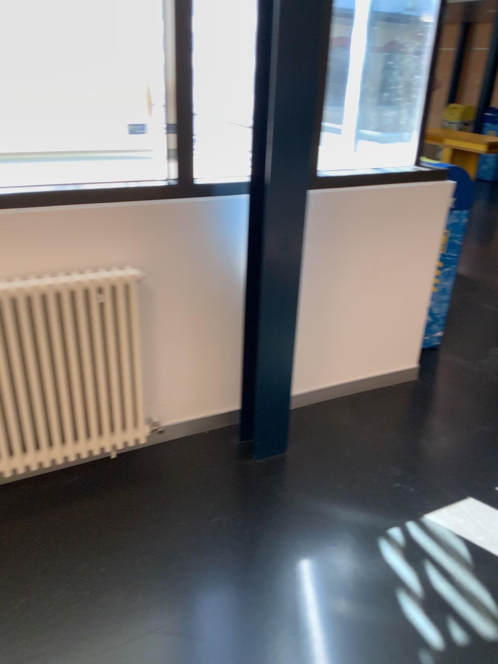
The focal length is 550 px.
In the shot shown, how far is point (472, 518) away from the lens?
209 centimetres

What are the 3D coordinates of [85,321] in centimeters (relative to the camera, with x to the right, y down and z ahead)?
(-59, -1, 200)

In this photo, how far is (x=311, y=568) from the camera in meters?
1.84

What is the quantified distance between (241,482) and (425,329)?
67.5 inches

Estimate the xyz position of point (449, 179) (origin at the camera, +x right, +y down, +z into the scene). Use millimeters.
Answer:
(1048, -761, 2871)

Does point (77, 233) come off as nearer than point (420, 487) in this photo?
Yes

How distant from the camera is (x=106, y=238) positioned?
1988 millimetres

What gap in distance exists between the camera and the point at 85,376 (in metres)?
2.07

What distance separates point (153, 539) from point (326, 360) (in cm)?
125

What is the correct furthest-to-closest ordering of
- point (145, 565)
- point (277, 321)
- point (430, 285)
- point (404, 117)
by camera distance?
point (430, 285)
point (404, 117)
point (277, 321)
point (145, 565)

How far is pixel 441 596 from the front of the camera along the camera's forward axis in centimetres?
175

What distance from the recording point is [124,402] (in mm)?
2188

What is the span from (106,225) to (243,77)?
694 millimetres

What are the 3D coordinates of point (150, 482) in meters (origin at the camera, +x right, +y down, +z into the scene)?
(-0.39, 0.63, 2.20)

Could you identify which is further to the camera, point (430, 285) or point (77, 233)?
point (430, 285)

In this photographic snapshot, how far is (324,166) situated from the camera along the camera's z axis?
2.35 m

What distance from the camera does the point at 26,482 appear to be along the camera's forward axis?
7.10ft

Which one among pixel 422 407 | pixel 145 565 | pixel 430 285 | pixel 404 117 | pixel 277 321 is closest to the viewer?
pixel 145 565

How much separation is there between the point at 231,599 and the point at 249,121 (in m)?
1.55

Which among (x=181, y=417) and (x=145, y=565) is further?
(x=181, y=417)

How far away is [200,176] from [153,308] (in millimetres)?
544

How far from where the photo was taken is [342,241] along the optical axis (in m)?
2.51

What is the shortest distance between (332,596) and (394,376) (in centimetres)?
153
